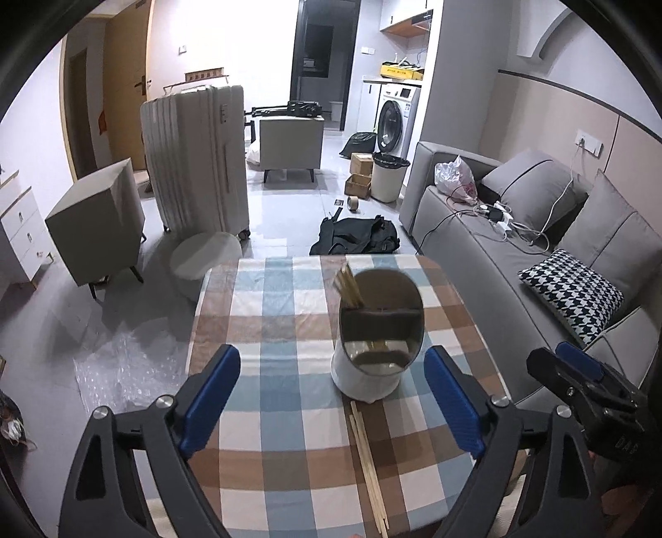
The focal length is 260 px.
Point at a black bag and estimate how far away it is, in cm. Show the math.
Position in the image: (360, 236)
Edges: (319, 232), (395, 230)
Apparent size = sqrt((395 - 319)^2 + (232 - 230)^2) = 76 px
True size: about 36.4 cm
Depth = focal length * true size / apparent size = 260 * 36.4 / 76 = 124.5 cm
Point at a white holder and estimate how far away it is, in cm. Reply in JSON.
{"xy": [372, 352], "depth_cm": 31.4}
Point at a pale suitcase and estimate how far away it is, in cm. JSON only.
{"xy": [194, 157], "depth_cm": 72.7}
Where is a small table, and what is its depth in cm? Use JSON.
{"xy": [265, 298], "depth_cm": 50.3}
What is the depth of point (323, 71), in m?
3.726
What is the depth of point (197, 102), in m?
0.600
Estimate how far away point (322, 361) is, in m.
0.417
